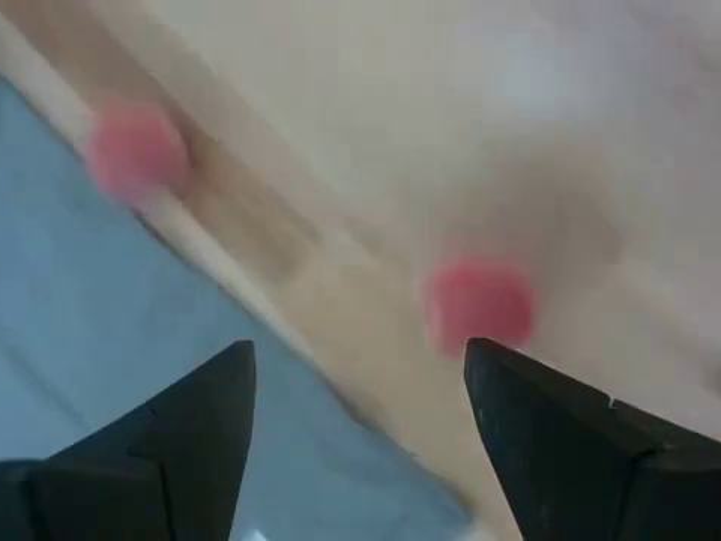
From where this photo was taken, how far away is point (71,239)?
0.187 m
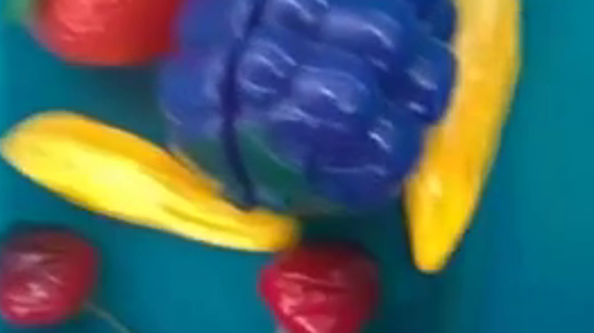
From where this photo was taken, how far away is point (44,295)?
0.155 m
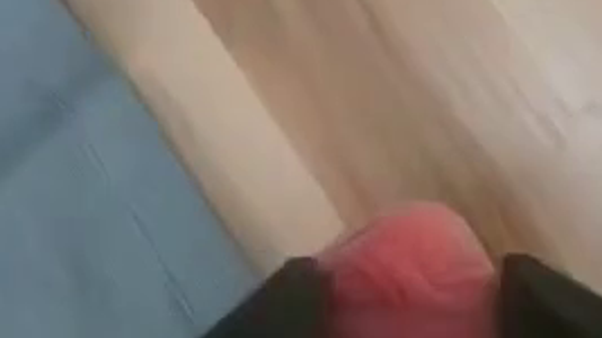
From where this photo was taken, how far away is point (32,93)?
0.145 m
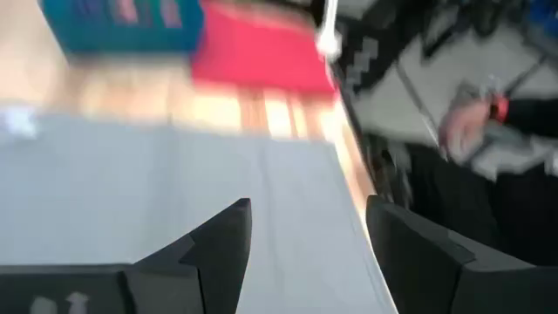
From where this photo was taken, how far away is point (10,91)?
0.308 m
